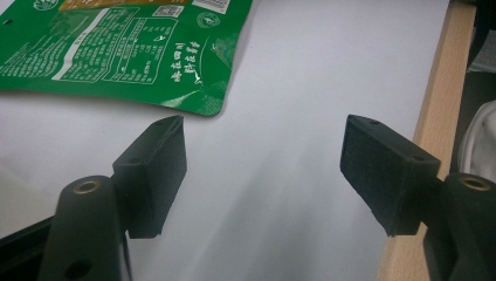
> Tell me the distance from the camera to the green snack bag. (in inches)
About 7.0 in
